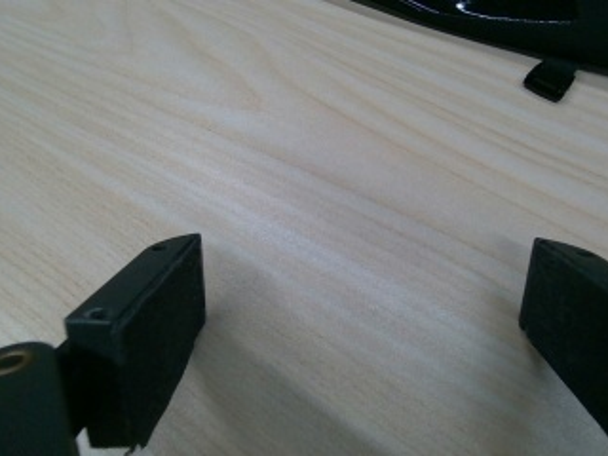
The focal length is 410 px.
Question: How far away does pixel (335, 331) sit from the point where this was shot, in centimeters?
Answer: 10.4 centimeters.

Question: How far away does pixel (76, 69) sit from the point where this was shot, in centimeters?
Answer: 15.1 centimeters.

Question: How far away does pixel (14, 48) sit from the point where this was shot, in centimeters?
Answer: 15.7 centimeters.

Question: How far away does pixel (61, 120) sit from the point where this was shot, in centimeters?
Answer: 14.0 centimeters.

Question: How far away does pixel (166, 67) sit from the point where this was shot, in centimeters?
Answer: 15.1 centimeters.

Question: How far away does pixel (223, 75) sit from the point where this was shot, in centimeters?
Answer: 14.8 centimeters.

